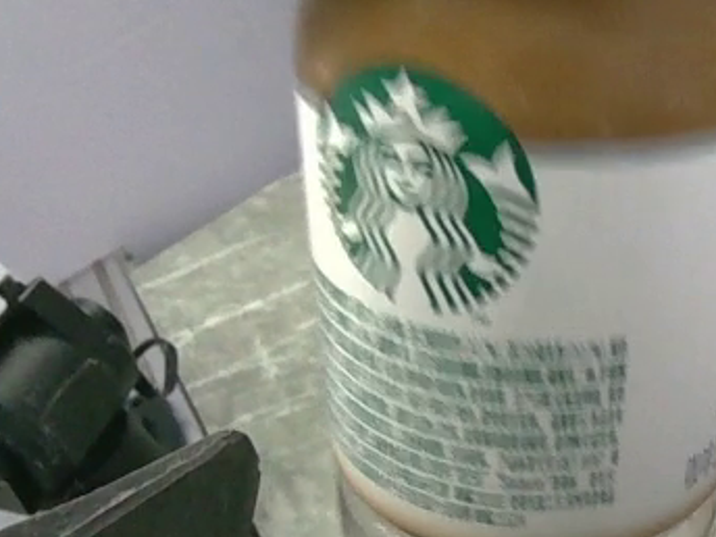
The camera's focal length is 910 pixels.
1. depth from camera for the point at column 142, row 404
56.3 cm
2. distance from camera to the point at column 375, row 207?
8.6 cm
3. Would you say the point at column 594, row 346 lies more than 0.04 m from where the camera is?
yes
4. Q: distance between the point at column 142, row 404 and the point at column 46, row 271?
23.5 cm
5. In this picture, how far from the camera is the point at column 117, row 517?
11.1 cm
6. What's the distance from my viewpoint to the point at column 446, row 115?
7.8 cm
